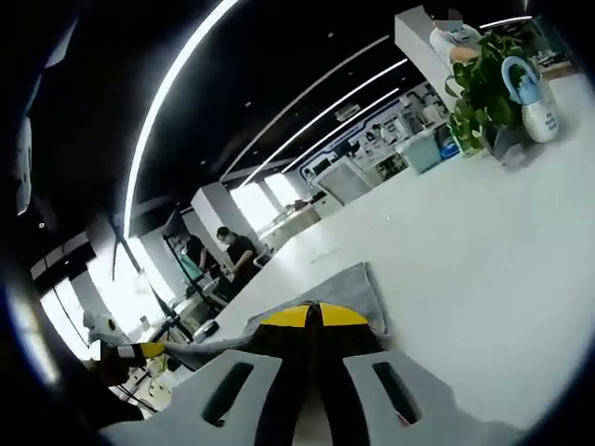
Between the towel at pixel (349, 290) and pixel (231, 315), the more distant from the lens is pixel (231, 315).
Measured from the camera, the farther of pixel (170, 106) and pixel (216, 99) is pixel (216, 99).
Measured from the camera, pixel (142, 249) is 3.30 m away.
